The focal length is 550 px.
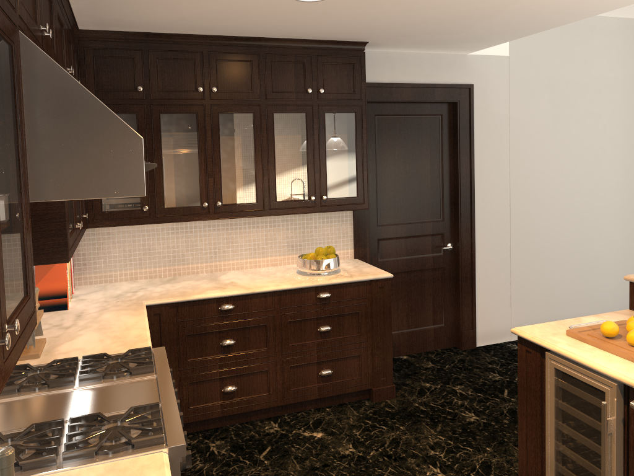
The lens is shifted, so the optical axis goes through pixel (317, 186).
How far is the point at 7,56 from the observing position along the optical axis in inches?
51.4

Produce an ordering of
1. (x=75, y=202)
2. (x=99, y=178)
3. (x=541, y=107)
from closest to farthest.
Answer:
1. (x=99, y=178)
2. (x=75, y=202)
3. (x=541, y=107)

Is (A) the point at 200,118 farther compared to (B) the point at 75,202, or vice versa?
(A) the point at 200,118

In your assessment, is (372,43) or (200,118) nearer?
(200,118)

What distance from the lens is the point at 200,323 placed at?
3.47 metres

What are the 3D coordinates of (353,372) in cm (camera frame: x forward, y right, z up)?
(385, 26, -131)

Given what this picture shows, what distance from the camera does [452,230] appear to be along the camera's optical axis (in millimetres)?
4857

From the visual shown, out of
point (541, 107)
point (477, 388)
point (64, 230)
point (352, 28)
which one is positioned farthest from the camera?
point (541, 107)

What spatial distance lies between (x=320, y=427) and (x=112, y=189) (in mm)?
2612

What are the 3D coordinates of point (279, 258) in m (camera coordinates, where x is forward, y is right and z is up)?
(4.25, -0.29, -0.56)

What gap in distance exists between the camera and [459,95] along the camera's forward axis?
4.71 meters

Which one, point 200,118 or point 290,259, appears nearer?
point 200,118

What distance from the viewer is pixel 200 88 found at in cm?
367

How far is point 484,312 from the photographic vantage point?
16.1 ft

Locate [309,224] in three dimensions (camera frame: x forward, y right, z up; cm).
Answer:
(432, -6, -30)

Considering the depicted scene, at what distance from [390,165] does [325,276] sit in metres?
1.25

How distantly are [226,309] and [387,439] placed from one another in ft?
4.22

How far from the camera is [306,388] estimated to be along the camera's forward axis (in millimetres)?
3728

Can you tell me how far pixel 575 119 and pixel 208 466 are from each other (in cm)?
429

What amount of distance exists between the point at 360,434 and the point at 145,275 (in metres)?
1.83

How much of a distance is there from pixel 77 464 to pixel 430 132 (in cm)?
382

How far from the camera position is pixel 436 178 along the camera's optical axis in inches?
189

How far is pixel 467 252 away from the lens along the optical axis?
481 centimetres
